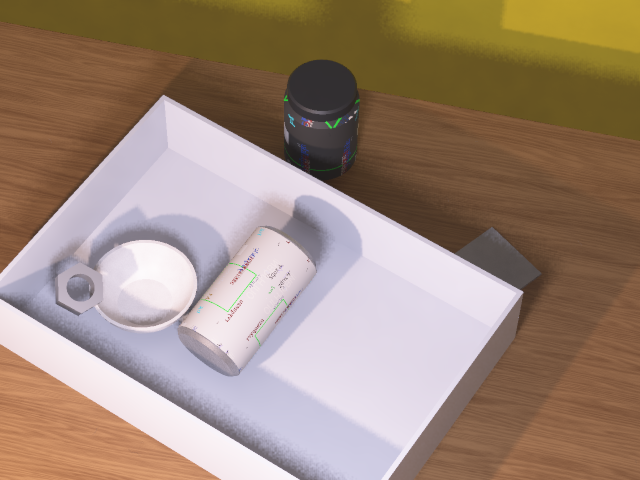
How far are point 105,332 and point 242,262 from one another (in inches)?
5.72

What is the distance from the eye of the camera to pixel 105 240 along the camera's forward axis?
179.0 cm

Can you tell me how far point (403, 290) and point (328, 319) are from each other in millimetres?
74

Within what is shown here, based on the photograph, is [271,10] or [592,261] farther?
[271,10]

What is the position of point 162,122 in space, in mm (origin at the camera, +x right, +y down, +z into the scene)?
(-145, -108, 1811)

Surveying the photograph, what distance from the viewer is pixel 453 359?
1.726 meters

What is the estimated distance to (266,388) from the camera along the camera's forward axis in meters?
1.706

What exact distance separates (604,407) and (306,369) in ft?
0.854

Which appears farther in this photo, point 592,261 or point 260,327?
point 592,261

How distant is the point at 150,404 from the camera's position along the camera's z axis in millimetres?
1632

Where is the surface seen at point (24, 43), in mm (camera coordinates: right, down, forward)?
(-289, -192, 1923)

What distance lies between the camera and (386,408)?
1.697m

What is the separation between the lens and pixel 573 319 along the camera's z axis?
5.756 ft

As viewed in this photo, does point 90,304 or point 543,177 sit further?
point 543,177

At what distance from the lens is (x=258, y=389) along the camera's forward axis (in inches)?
67.14

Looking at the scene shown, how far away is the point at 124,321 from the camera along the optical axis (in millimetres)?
1735

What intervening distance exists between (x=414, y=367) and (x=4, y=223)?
401 mm
